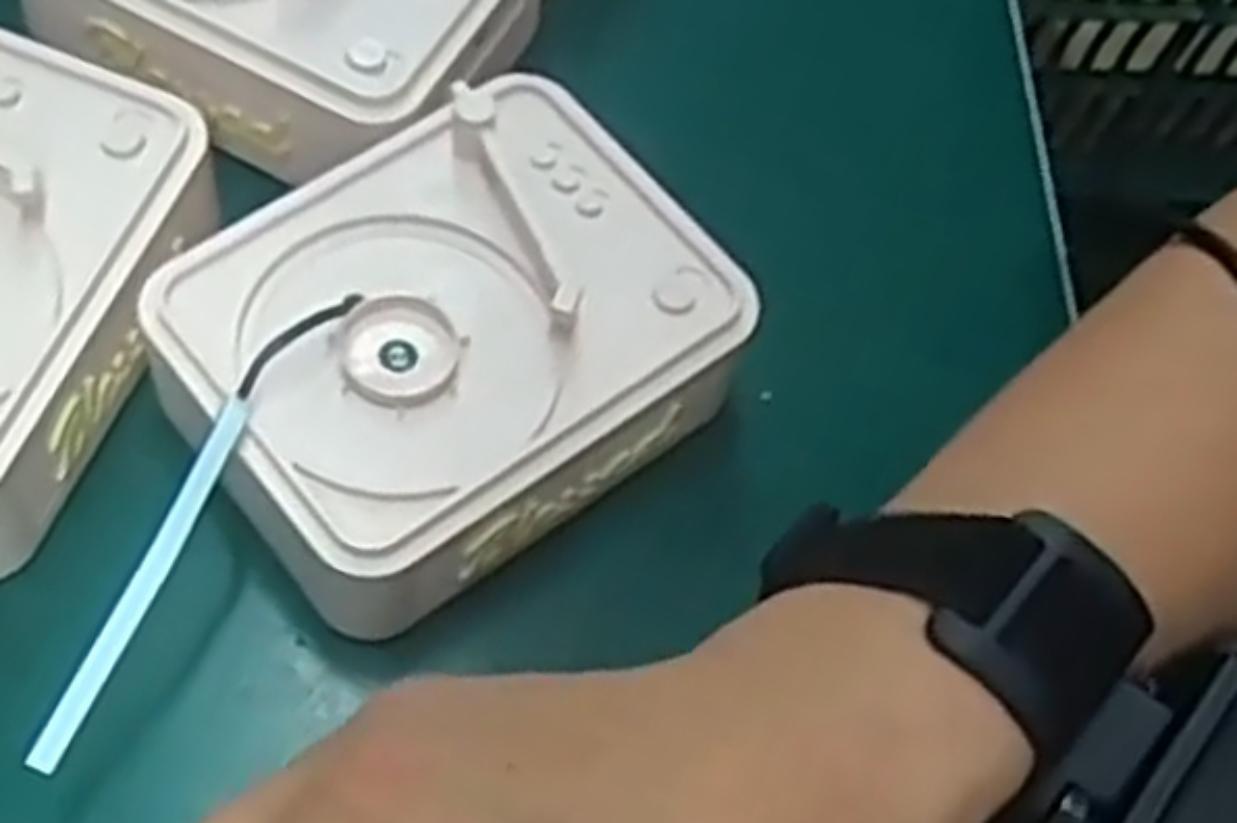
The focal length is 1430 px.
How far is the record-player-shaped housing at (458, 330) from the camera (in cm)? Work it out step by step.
Endpoints: (232, 497), (668, 190)
Actual size ≈ 13.3 cm
Apparent size = √((668 − 232)² + (497 − 190)²) = 533 px
Distance = focal length × actual size / apparent size = 1430 × 13.3 / 533 = 35.7 cm
